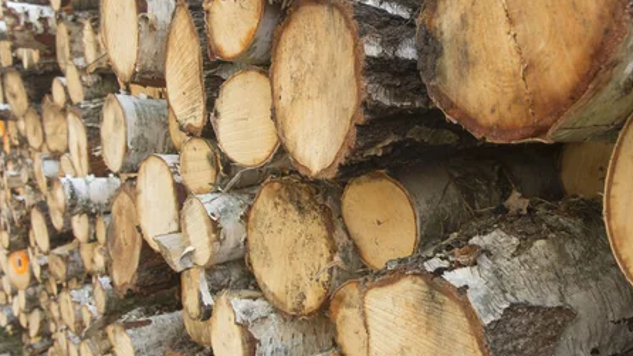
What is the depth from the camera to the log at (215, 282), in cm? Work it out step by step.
Edges: (182, 305), (247, 268)
True size across the line of sight: about 28.1 cm
Size in the image = sqrt((247 - 182)^2 + (305 - 268)^2) = 75 px
Focal length: about 610 px
Depth = focal length * true size / size in the image = 610 * 28.1 / 75 = 228.5 cm
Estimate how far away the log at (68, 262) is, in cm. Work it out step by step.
Edges: (58, 246), (69, 280)
True size across the line of sight: about 22.7 cm
Size in the image = sqrt((69 - 58)^2 + (280 - 246)^2) = 36 px
Depth = focal length * true size / size in the image = 610 * 22.7 / 36 = 384.6 cm
